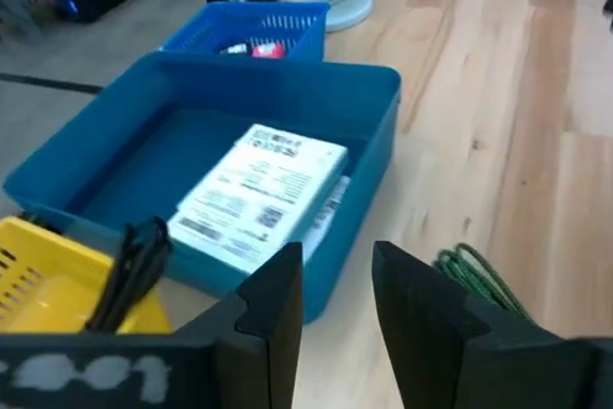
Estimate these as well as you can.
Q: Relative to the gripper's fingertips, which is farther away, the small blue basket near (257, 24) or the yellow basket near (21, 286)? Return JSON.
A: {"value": "small blue basket"}
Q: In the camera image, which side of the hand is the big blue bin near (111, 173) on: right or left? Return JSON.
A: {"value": "left"}
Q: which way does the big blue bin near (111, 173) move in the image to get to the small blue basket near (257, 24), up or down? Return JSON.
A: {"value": "up"}
